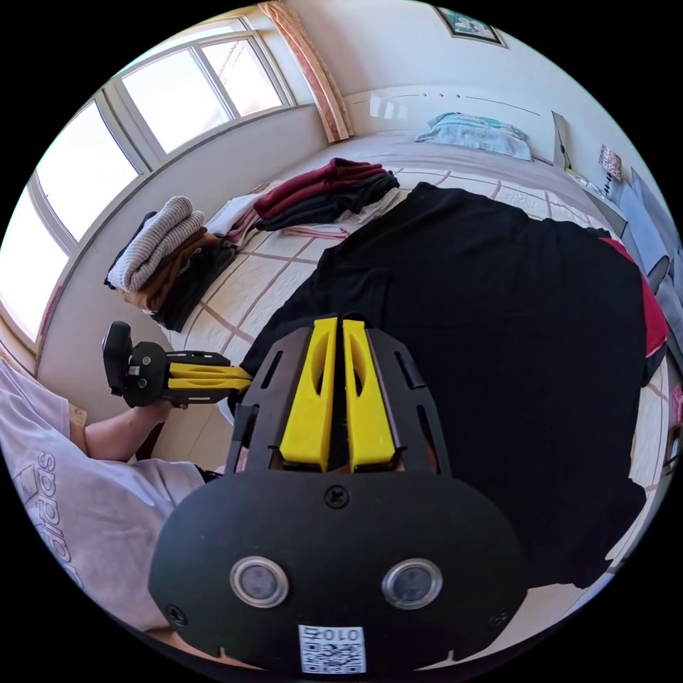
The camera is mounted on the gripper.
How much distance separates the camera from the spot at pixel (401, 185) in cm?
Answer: Looking through the camera, the spot at pixel (401, 185) is about 52.8 cm away.
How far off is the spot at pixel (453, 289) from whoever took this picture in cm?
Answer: The distance between the lens and the spot at pixel (453, 289) is 28.2 cm.
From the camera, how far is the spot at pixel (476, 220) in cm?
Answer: The camera sees the spot at pixel (476, 220) at a depth of 35.0 cm.
